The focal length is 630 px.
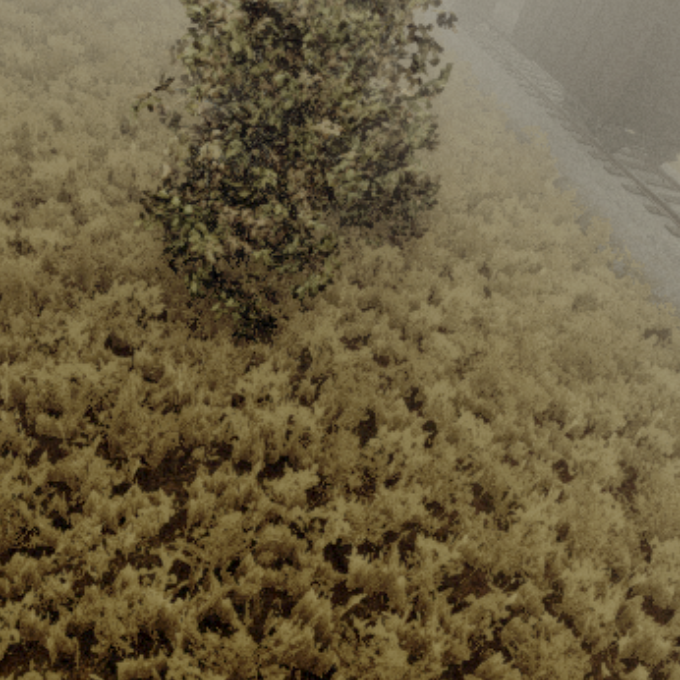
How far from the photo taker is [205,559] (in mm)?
5092

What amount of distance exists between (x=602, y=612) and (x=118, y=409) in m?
4.55

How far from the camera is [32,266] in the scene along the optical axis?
22.2ft

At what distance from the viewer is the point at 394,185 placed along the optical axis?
873 cm

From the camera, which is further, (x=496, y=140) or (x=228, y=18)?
(x=496, y=140)

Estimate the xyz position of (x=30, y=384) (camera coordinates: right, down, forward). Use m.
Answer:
(-2.68, 0.35, 6.03)

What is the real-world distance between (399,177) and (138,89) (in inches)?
215

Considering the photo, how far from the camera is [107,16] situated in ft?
49.9

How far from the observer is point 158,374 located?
22.3 feet

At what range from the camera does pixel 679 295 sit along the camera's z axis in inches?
412

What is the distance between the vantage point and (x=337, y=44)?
5.71 metres

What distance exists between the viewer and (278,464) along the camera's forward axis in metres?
6.33

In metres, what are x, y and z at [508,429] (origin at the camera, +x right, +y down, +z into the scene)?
(1.97, 1.02, 7.21)

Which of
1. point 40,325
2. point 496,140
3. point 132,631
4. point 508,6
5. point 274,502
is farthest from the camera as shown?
point 508,6

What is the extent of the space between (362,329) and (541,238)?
467 centimetres

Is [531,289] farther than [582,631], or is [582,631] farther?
[531,289]

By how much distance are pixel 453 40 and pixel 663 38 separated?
1331 cm

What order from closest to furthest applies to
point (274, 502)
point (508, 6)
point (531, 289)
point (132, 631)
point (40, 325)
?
1. point (132, 631)
2. point (274, 502)
3. point (40, 325)
4. point (531, 289)
5. point (508, 6)

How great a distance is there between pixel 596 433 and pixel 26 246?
711 cm

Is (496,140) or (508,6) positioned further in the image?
(508,6)

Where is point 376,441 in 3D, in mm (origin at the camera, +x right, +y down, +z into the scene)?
(382, 951, 6164)

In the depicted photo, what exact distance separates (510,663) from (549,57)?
17395mm

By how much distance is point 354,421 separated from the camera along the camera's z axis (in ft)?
22.2
